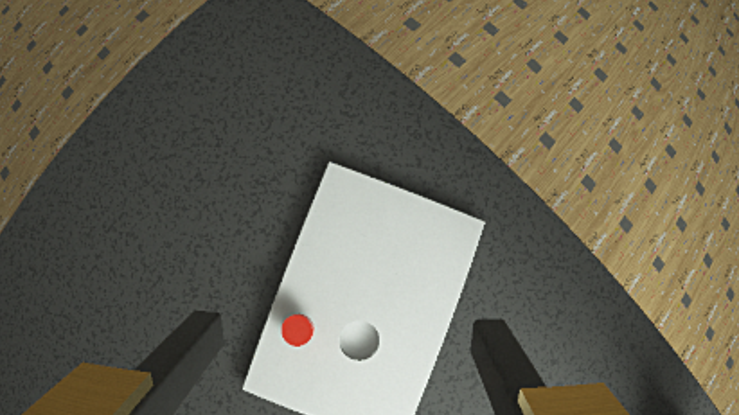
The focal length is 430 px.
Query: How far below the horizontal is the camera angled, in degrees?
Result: 79°.
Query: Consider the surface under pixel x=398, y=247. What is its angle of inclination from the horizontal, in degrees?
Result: 0°.
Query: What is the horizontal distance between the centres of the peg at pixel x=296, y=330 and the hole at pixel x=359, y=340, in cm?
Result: 4 cm.
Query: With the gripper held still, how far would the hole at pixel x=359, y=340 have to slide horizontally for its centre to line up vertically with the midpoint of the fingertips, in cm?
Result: 2 cm.
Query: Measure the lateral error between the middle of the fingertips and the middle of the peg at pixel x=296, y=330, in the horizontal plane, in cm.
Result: 4 cm.
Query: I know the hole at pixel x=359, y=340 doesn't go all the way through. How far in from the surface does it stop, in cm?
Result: 1 cm.
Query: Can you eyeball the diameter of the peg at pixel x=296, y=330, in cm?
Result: 2 cm.
